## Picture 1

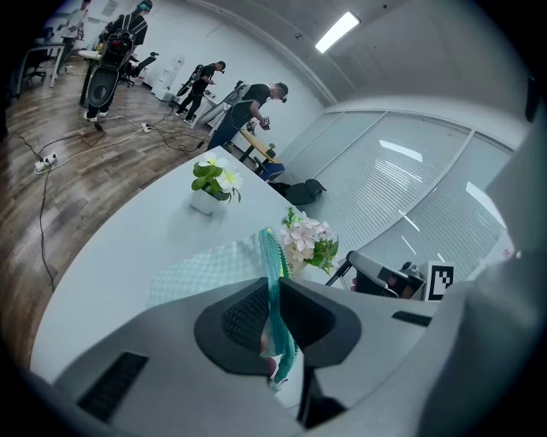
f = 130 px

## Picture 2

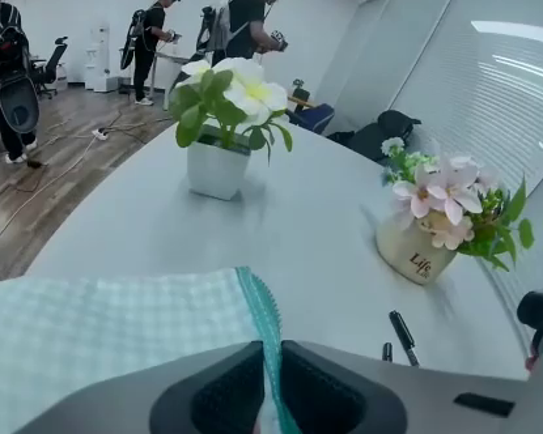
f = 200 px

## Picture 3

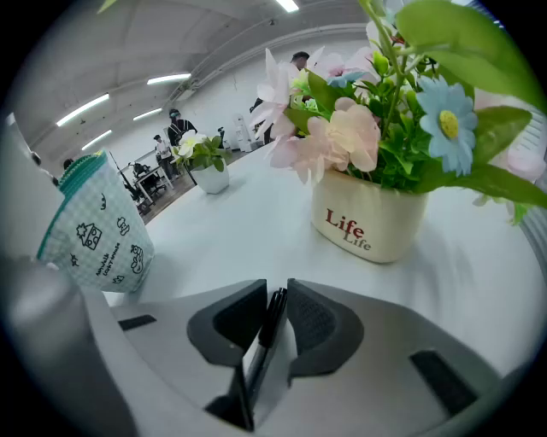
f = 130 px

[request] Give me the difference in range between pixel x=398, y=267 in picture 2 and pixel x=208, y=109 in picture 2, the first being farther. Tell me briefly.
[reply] Something like 10 cm.
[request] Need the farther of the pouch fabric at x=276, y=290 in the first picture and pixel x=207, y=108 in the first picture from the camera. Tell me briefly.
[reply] Probably pixel x=207, y=108 in the first picture.
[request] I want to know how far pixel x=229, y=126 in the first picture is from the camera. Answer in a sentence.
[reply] Pixel x=229, y=126 in the first picture sits about 137 cm away.
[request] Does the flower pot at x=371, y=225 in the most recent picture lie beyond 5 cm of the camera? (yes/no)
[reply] yes
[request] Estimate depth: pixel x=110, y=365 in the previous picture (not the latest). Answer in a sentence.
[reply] It's about 10 cm away.
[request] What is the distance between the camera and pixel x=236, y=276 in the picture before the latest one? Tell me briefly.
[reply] 17 cm or so.
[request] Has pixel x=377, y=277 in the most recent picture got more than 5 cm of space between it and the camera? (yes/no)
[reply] yes
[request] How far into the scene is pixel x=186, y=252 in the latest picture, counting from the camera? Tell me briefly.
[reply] Roughly 17 cm.
